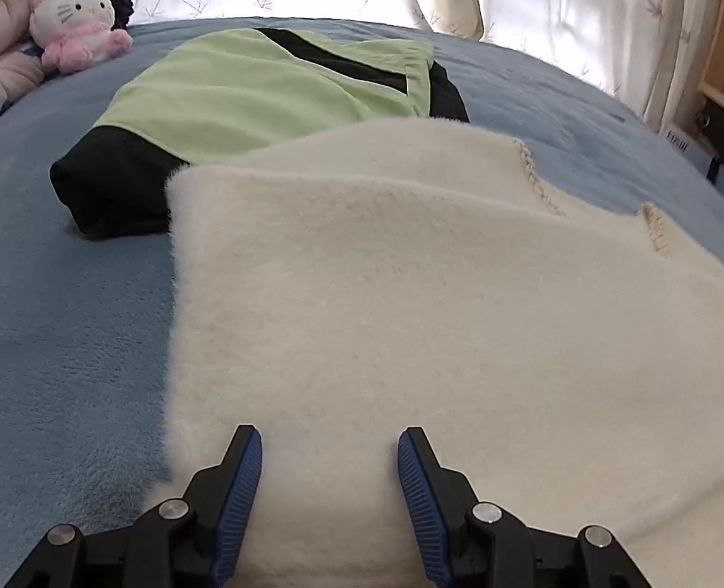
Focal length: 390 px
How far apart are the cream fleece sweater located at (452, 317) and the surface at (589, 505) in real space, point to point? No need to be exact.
9 centimetres
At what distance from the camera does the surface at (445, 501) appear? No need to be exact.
8 centimetres
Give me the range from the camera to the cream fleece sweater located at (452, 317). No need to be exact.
15 centimetres
